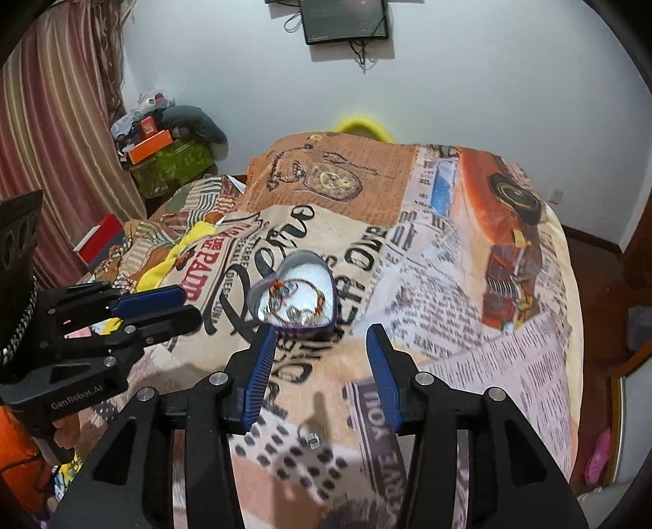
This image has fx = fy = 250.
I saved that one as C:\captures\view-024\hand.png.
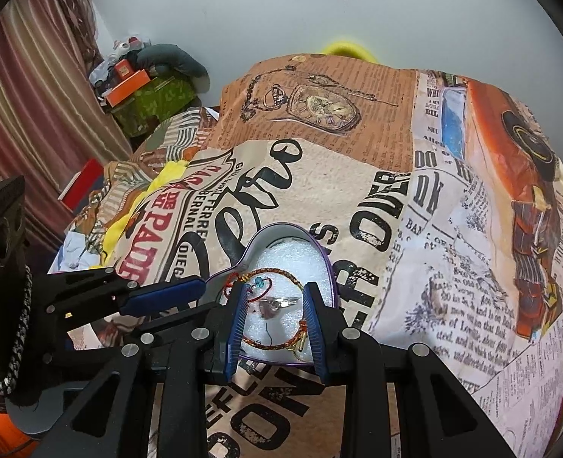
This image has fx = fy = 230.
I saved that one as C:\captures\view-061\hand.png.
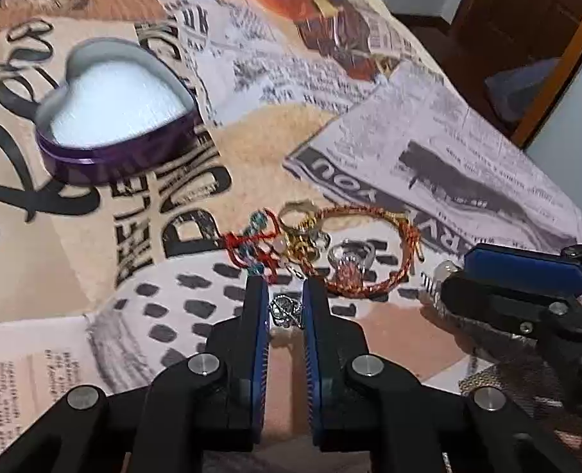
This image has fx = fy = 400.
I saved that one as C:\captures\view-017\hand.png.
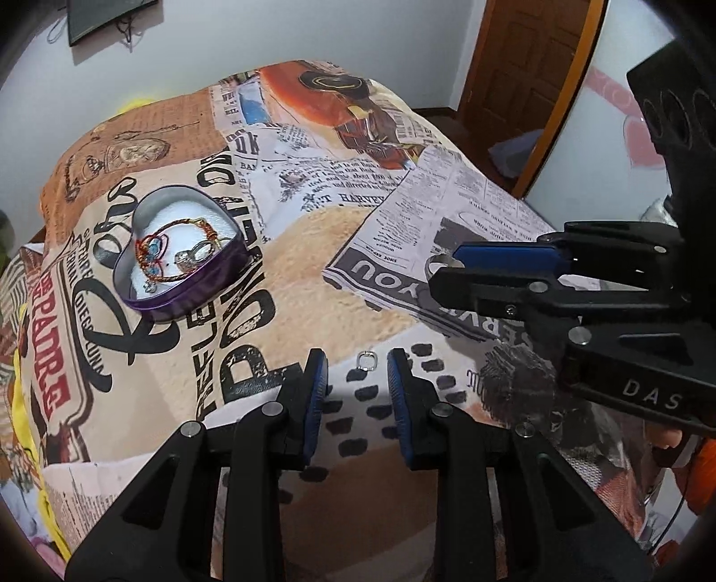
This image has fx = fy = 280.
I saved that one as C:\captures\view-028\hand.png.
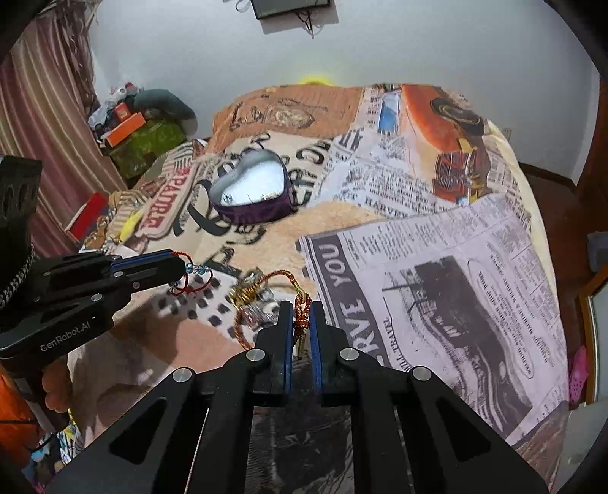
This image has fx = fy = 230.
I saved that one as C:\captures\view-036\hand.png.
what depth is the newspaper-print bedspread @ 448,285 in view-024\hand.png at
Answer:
30.1cm
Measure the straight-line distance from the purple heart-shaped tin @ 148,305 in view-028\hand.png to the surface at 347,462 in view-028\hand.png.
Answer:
14.7cm
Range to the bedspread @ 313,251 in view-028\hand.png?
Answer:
16.9cm
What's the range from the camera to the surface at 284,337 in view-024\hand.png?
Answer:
27.4cm
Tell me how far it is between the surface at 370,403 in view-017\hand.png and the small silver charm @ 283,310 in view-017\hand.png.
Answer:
8.1cm
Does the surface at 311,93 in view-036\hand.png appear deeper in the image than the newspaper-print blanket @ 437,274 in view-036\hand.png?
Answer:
Yes
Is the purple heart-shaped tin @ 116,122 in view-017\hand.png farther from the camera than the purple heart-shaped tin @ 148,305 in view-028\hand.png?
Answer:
Yes
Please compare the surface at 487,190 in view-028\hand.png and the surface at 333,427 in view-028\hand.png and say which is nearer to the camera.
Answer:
The surface at 333,427 in view-028\hand.png
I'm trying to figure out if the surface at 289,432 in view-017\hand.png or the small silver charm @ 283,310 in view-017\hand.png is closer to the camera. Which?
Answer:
The surface at 289,432 in view-017\hand.png
